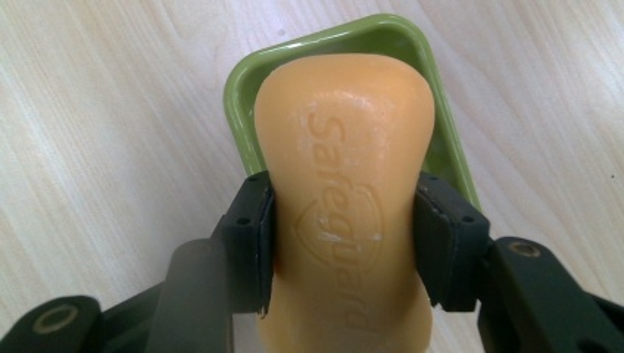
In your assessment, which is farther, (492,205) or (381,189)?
(492,205)

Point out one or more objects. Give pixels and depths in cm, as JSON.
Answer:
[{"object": "orange soap bar", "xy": [342, 183], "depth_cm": 7.4}]

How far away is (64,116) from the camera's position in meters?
0.165

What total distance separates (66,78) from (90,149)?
0.038m

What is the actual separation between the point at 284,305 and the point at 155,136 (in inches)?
4.87

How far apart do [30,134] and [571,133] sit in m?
0.292

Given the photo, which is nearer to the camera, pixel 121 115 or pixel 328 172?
pixel 328 172

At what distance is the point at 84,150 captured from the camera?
0.165 m

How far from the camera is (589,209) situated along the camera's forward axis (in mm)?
179

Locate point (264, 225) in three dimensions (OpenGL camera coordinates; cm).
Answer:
(-1.1, -1.1, -7.4)

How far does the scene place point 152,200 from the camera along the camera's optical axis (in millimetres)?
167

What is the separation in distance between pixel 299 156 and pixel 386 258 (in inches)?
1.27

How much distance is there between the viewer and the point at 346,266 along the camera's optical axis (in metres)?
0.077

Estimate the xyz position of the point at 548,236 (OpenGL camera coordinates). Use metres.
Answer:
(0.133, -0.034, -0.178)

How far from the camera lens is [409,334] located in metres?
0.085

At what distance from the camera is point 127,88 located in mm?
166

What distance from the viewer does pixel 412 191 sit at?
0.272 ft

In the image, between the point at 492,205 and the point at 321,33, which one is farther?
the point at 492,205
